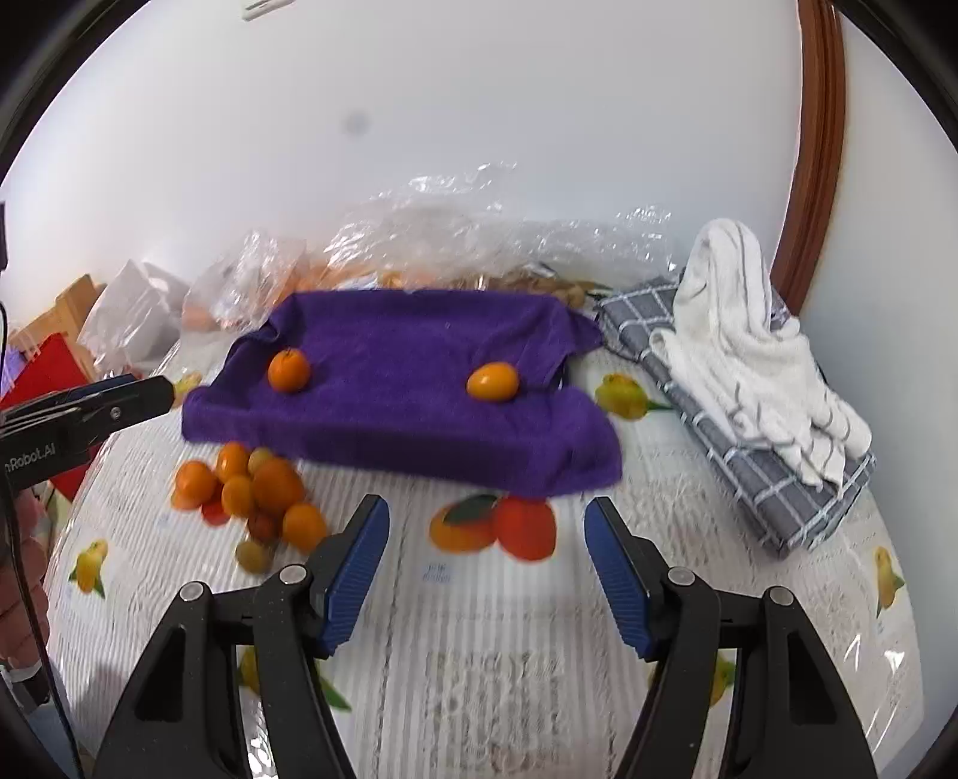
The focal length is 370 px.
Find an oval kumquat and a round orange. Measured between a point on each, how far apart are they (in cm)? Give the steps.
Oval kumquat: pixel (491, 382), depth ~ 29.5 cm
Round orange: pixel (289, 370), depth ~ 30.4 cm
Gap in the image plane ~ 18.6 cm
Depth gap = 30.4 - 29.5 = 0.9 cm
Straight-line distance = sqrt(gap in the image plane**2 + depth gap**2) = sqrt(18.6**2 + 0.9**2) = 18.6 cm
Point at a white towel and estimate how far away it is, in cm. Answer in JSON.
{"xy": [748, 335], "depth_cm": 24.7}
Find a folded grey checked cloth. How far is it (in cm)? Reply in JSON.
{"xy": [754, 455], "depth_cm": 23.9}
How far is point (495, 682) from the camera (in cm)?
16.2
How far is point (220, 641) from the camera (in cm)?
5.3
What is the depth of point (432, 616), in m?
0.191
